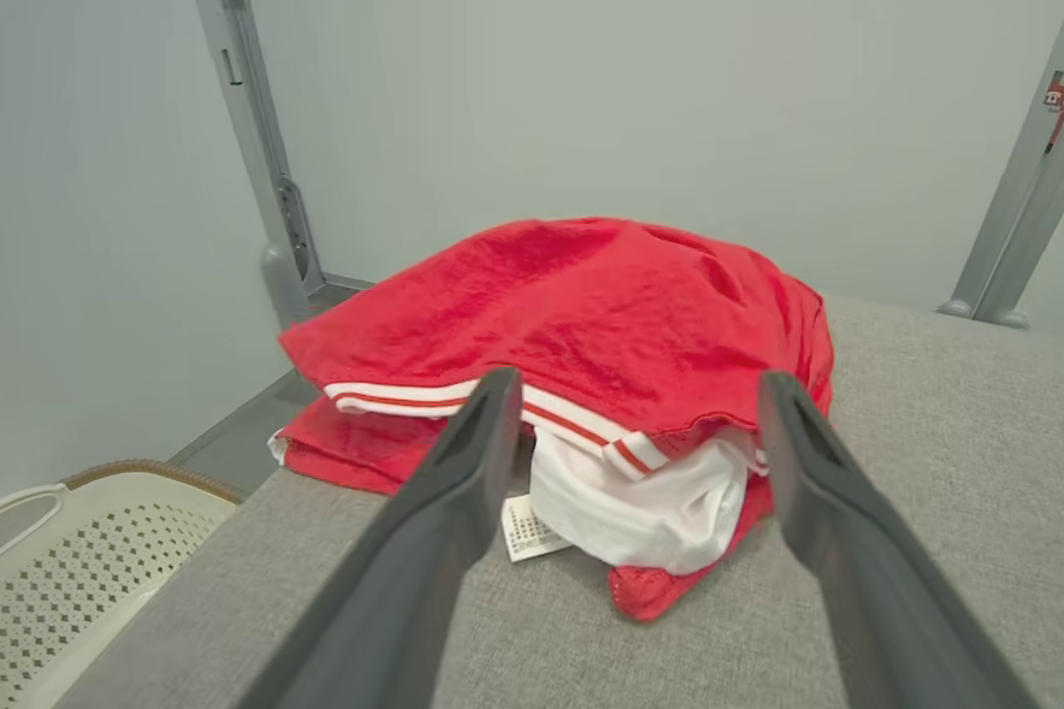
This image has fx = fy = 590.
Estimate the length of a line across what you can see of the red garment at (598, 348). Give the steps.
True span ~ 28.9 cm
Edges: (296, 366), (827, 335)
Span in pixels = sqrt((827 - 296)**2 + (366 - 335)**2) = 532 px
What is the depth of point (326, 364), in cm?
28.1
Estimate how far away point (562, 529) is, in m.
0.233
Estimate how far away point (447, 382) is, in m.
0.281
